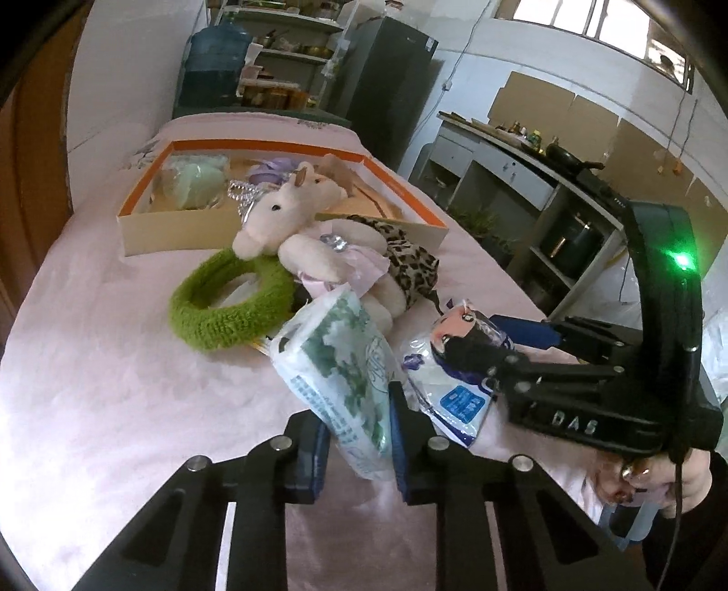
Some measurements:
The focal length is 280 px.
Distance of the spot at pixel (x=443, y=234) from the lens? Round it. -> 27 cm.
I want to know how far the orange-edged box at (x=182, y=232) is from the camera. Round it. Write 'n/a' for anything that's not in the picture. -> That's 16 cm.
